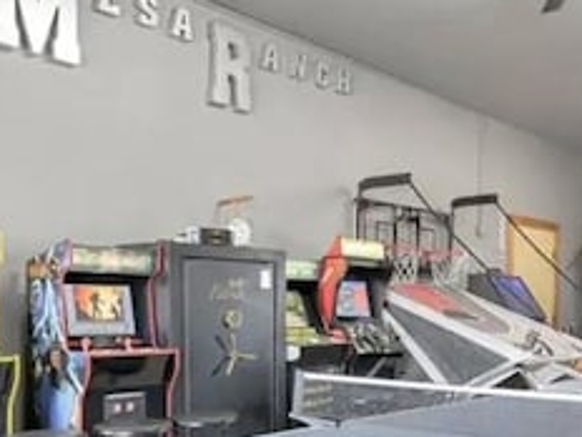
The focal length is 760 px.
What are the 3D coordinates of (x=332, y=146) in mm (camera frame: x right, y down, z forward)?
(401, -604, 6796)

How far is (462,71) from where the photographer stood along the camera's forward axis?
707 cm

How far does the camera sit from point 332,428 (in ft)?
9.05

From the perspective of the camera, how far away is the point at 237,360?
198 inches

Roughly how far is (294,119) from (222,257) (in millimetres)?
1894

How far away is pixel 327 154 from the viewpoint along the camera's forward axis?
265 inches

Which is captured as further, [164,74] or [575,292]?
[575,292]

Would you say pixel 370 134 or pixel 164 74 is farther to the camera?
pixel 370 134

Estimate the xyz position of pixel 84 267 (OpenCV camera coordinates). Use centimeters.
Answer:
(-108, 30, 463)

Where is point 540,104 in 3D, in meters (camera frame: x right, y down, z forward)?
(2.67, -1.25, 7.93)

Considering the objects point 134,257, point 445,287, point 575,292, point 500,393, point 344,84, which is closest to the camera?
point 500,393

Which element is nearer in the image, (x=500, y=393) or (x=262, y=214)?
(x=500, y=393)

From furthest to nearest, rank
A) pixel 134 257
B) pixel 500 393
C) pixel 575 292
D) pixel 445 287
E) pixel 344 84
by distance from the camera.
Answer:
pixel 575 292 → pixel 344 84 → pixel 445 287 → pixel 134 257 → pixel 500 393

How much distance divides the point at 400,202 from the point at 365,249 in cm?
149

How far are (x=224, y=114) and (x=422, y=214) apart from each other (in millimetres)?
2433

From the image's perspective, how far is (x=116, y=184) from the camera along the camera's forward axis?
5479mm

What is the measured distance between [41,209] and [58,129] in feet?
1.67

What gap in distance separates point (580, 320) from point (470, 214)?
289cm

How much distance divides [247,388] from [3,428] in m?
1.35

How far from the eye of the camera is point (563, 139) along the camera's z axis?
30.8 feet

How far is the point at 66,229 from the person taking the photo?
5.24 meters

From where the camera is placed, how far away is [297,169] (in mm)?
6493

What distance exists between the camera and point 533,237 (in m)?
9.06
